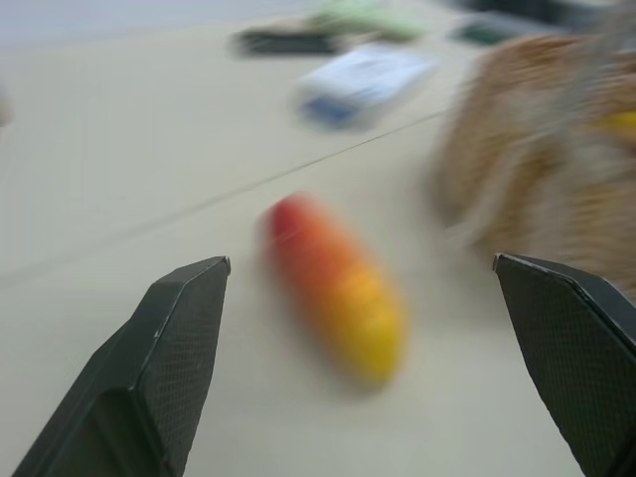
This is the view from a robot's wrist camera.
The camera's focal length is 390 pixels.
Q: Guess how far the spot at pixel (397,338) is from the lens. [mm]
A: 184 mm
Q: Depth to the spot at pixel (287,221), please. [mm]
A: 228 mm
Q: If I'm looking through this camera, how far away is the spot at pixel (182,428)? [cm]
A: 6.8 cm
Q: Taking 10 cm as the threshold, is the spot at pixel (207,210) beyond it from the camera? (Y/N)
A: Y
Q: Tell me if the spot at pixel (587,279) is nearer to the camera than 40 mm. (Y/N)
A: N
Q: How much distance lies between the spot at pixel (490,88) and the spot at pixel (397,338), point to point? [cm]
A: 18.4 cm
